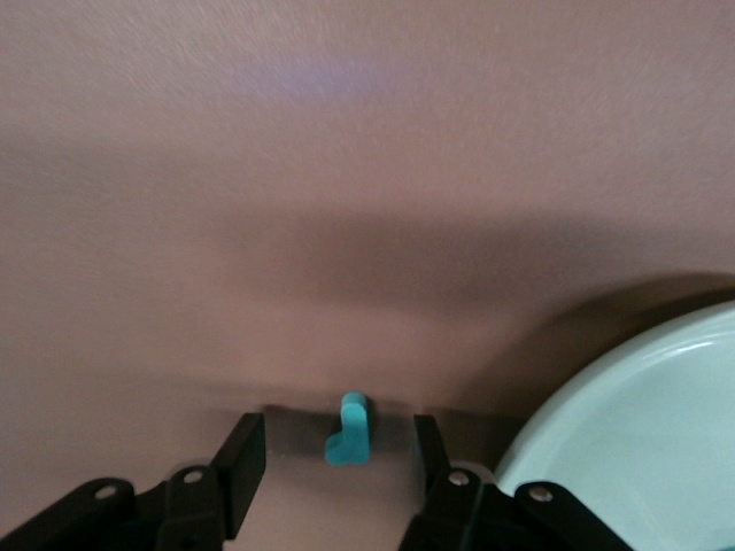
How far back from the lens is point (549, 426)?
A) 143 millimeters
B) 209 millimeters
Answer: A) 143 millimeters
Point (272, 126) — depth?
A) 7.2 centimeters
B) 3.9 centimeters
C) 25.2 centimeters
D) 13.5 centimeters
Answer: D) 13.5 centimeters
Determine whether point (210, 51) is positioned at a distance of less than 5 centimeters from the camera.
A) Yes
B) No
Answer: B) No
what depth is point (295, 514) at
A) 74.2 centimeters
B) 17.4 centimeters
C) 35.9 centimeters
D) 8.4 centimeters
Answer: B) 17.4 centimeters
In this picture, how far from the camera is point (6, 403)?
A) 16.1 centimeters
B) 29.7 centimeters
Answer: A) 16.1 centimeters
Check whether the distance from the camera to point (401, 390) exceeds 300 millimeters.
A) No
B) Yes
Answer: A) No
